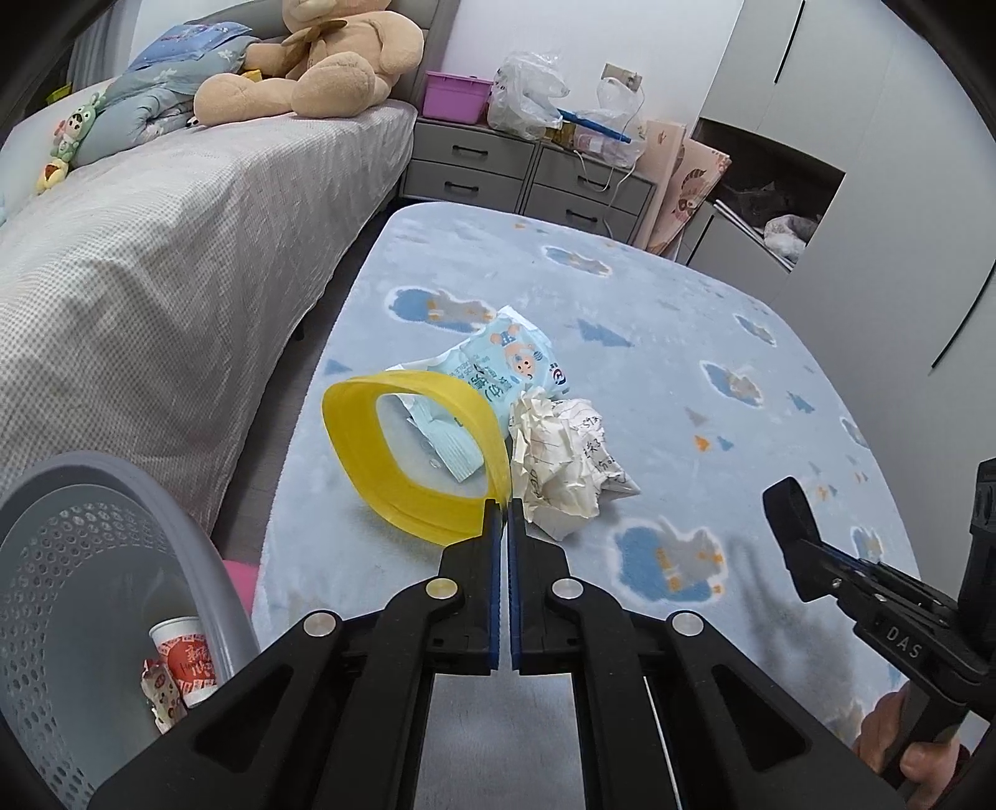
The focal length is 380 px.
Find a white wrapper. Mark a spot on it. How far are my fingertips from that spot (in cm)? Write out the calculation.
Where the fingertips would meet: pixel (499, 525), depth ≈ 13.1 cm
White wrapper: pixel (561, 462), depth ≈ 16.7 cm
Ahead = object depth - fingertip depth = 16.7 - 13.1 = 3.6 cm
Right of the fingertips ≈ 2.7 cm
Down from the fingertips ≈ -1.9 cm
Straight-line distance = √(ahead² + right² + down²) = √(3.6² + 2.7² + (-1.9)²) = 4.9 cm
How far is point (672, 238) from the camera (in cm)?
131.3
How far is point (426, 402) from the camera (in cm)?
20.4
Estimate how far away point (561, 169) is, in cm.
117.4
